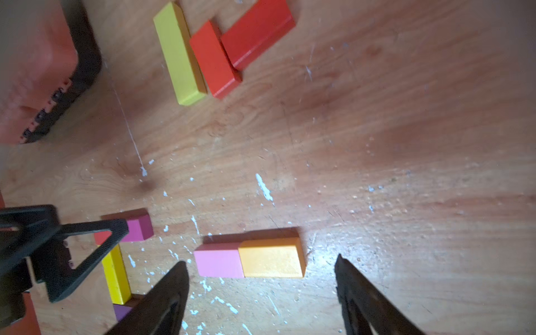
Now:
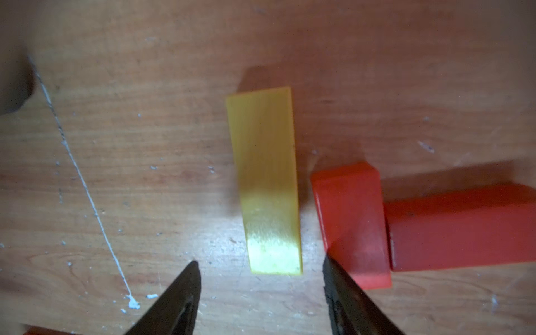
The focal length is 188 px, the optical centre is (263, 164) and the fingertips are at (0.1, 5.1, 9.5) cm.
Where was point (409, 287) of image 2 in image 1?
[262, 86]
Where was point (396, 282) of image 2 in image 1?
[254, 86]
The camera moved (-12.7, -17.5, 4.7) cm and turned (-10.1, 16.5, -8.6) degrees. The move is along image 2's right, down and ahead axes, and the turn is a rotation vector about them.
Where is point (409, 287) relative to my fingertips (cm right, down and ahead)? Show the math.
Match in image 1: (262, 86)
Lens distortion: small
Without the rotation = (262, 86) rotated by (10.1, -16.5, 8.6) degrees = (220, 36)
Parallax in y = 36 - 287 = -251 px
Pixels from centre = 36 - 164 = -128 px
Depth = (focal length · move down - pixels from centre · move ahead) / parallax = (188 · (-17.5) - (-128) · 4.7) / (-251) = (-3290 - (-601.6)) / (-251) = -2688.4 / (-251) = 10.7 cm
Right of the camera ≈ 8.4 cm
Down from the camera ≈ 6.5 cm
From the fingertips = (right, down, depth) - fingertips = (8.4, 6.5, 10.7) - (0.1, 5.1, 9.5) = (8.3, 1.4, 1.2) cm
Is that point where the fingertips would close? no
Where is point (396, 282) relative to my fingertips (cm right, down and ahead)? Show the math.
Match in image 1: (254, 86)
Lens distortion: small
Without the rotation = (254, 86) rotated by (10.1, -16.5, 8.6) degrees = (210, 33)
Parallax in y = 33 - 282 = -249 px
Pixels from centre = 33 - 164 = -131 px
Depth = (focal length · move down - pixels from centre · move ahead) / parallax = (188 · (-17.5) - (-131) · 4.7) / (-249) = (-3290 - (-615.7)) / (-249) = -2674.3 / (-249) = 10.7 cm
Right of the camera ≈ 7.6 cm
Down from the camera ≈ 6.3 cm
From the fingertips = (right, down, depth) - fingertips = (7.6, 6.3, 10.7) - (0.1, 5.1, 9.5) = (7.5, 1.2, 1.2) cm
Is that point where the fingertips would close? no
